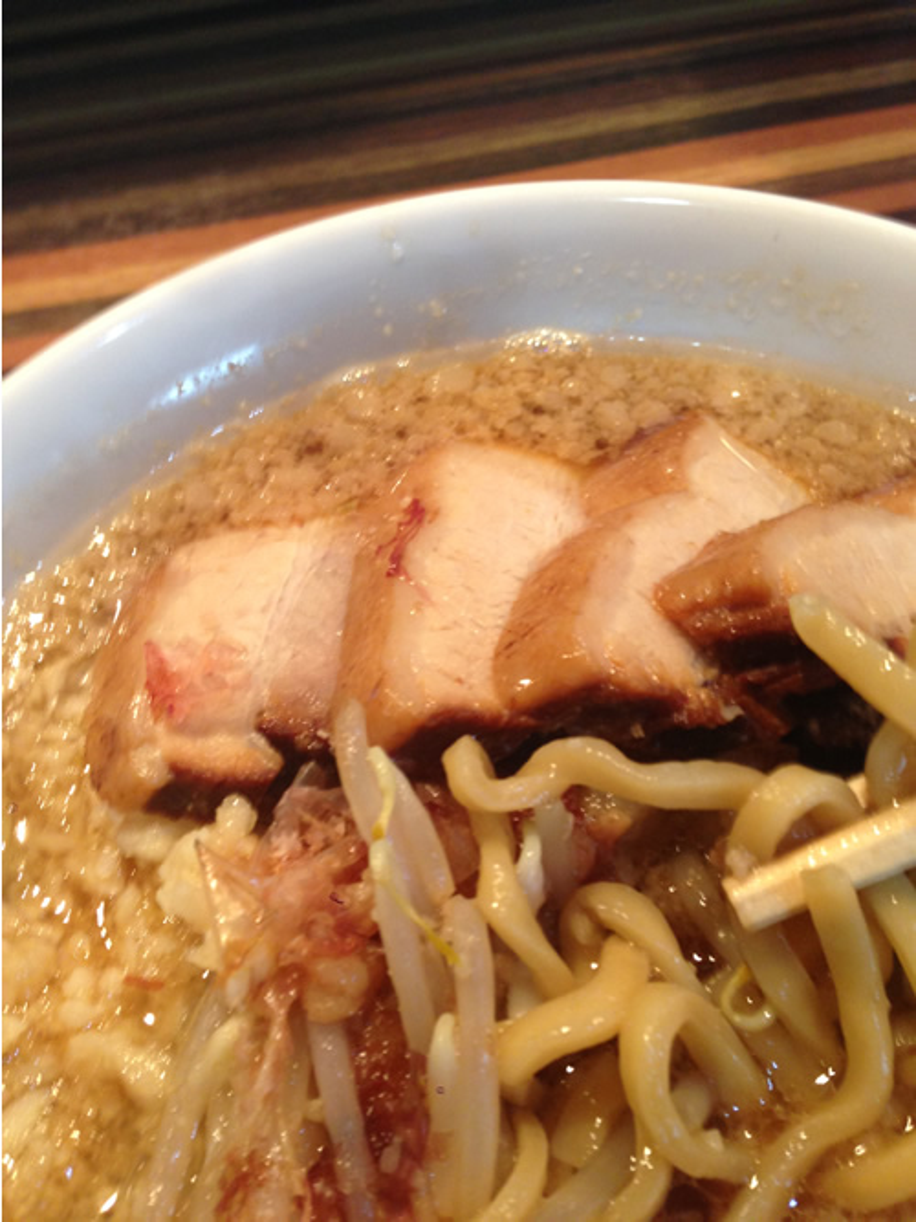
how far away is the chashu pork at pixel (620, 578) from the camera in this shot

8.2 inches

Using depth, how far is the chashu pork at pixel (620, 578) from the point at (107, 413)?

3.9 inches

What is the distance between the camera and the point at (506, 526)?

8.9 inches

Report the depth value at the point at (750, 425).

10.0 inches

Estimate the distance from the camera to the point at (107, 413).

9.6 inches

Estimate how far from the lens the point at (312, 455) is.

10.1 inches

